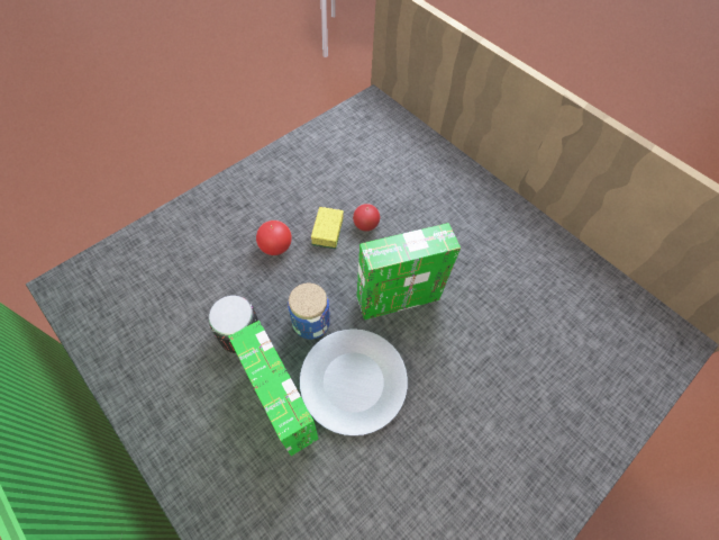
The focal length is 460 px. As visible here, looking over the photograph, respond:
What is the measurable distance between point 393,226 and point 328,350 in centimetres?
35.2

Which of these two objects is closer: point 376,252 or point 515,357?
point 376,252

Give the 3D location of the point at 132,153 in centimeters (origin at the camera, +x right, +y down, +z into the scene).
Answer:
(-105.6, -54.0, 211.5)

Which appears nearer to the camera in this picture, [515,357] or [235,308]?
[235,308]

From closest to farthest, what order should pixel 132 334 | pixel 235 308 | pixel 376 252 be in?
pixel 376 252 → pixel 235 308 → pixel 132 334

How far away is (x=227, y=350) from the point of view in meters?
0.921

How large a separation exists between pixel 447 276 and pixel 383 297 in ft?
0.443

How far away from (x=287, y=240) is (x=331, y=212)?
135mm

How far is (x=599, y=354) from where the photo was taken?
0.954 metres

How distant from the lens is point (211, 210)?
1109mm

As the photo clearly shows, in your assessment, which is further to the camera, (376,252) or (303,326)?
(303,326)

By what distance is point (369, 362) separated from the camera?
926 mm

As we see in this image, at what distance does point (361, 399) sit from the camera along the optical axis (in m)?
0.888

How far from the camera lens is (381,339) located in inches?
36.82

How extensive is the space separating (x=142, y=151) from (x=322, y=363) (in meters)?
1.699

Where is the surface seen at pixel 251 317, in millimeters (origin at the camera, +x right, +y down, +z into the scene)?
(-206, 91, 864)

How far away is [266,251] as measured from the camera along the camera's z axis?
39.81 inches

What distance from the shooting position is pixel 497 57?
983mm

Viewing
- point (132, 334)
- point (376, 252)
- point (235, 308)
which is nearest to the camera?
point (376, 252)

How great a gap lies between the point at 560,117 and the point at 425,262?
1.452 feet

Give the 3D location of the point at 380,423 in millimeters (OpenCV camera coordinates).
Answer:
(39, 287, 853)

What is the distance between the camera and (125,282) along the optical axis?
3.293ft

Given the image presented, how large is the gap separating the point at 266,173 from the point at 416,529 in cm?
86.4
